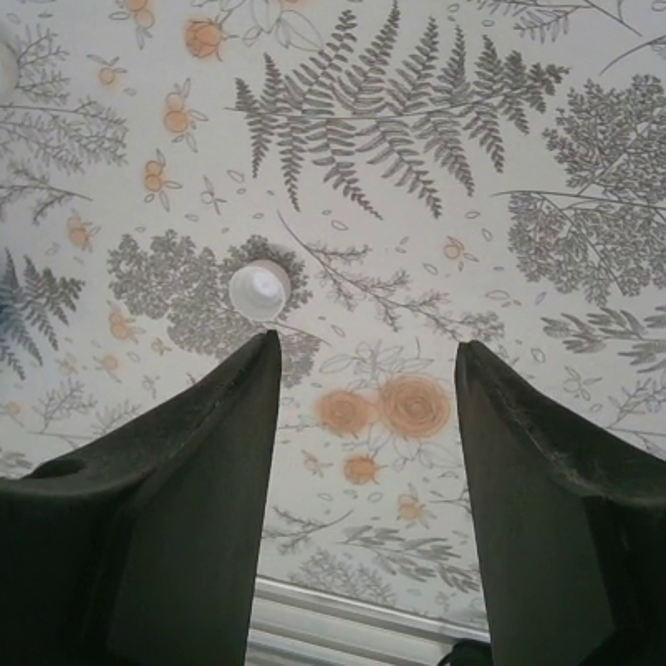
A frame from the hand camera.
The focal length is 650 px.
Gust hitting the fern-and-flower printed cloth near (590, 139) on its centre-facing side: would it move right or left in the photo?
Right.
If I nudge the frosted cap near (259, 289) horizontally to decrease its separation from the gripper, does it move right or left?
Right.
